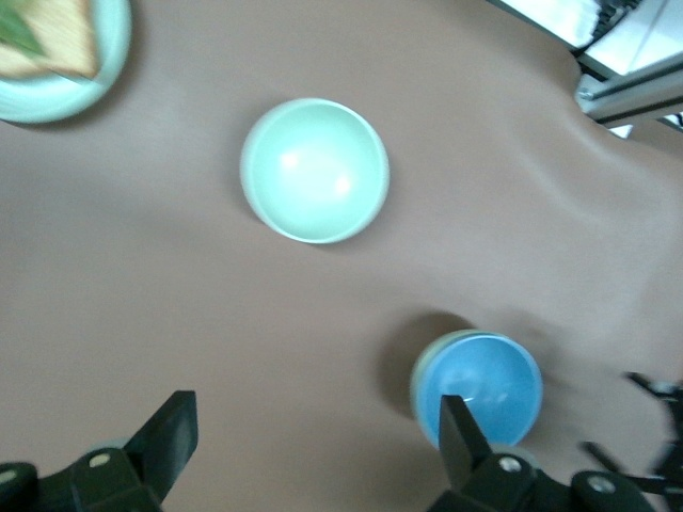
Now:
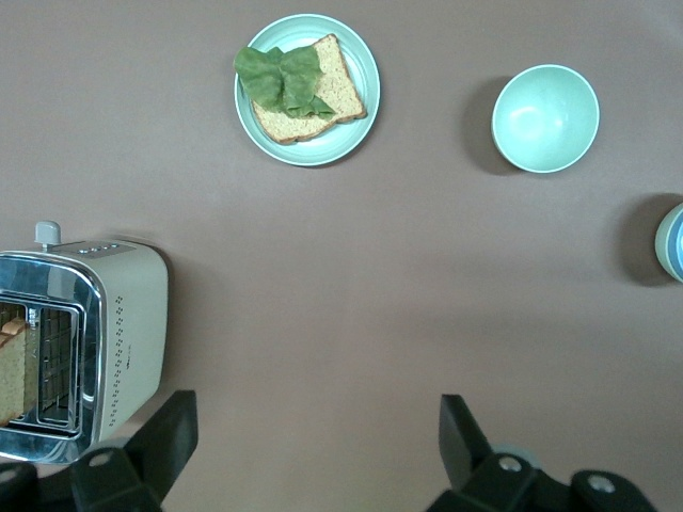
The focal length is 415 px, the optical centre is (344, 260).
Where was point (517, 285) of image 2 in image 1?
[244, 367]
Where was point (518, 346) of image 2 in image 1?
[224, 443]
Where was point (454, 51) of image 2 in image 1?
[251, 46]
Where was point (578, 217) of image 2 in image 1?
[344, 308]
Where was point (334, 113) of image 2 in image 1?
[42, 55]
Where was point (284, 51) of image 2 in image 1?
out of view
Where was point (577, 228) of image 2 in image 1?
[339, 321]
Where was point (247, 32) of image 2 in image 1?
out of view
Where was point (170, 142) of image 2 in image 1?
out of view
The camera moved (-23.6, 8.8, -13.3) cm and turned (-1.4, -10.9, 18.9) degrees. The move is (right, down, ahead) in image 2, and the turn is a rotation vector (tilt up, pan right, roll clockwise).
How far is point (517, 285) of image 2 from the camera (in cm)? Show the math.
Same point in image 1: (244, 367)
Lens distortion: small
Corrected for the turn = (244, 367) rotated by (1.4, 10.9, -18.9) degrees = (361, 368)
Parallax in x = 361 - 517 = -156 px
Pixels from centre = 361 - 344 = 17 px
Depth = (focal length × move right - pixels from centre × move ahead) / parallax = (415 × (-23.6) - 17 × (-13.3)) / (-156) = (-9794 - (-226.1)) / (-156) = -9567.9 / (-156) = 61.3 cm
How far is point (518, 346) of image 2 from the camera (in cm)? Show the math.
Same point in image 1: (224, 443)
Lens distortion: small
Corrected for the turn = (224, 443) rotated by (1.4, 10.9, -18.9) degrees = (367, 443)
Parallax in x = 367 - 518 = -151 px
Pixels from centre = 367 - 344 = 23 px
Depth = (focal length × move right - pixels from centre × move ahead) / parallax = (415 × (-23.6) - 23 × (-13.3)) / (-151) = (-9794 - (-305.9)) / (-151) = -9488.1 / (-151) = 62.8 cm
